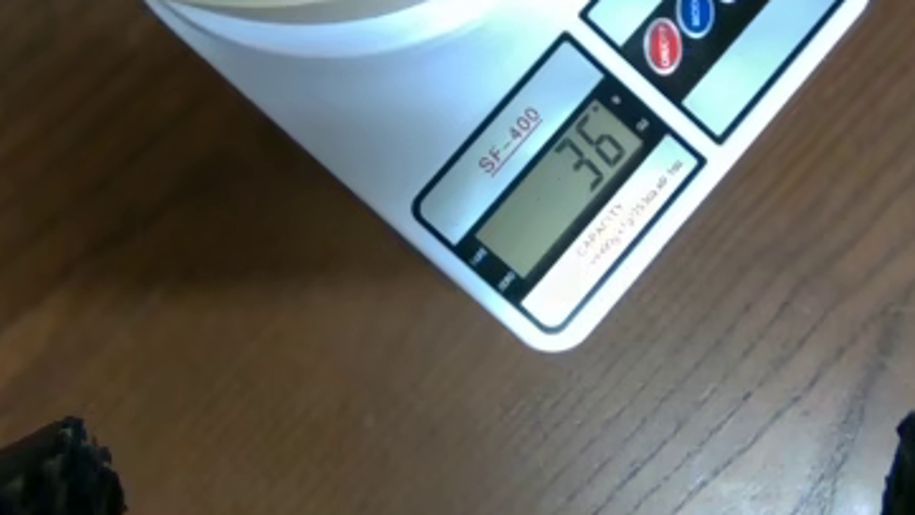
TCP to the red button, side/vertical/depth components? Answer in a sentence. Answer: To land the fingertips on the red button, translate the gripper 0.046 m right, 0.003 m up and 0.165 m forward.
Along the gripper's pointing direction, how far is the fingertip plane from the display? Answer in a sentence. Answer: The forward offset of the display from the gripper's fingertips along the gripper's axis is 0.148 m.
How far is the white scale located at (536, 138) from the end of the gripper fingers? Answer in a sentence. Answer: The distance from the fingertips to the white scale is 0.150 m.
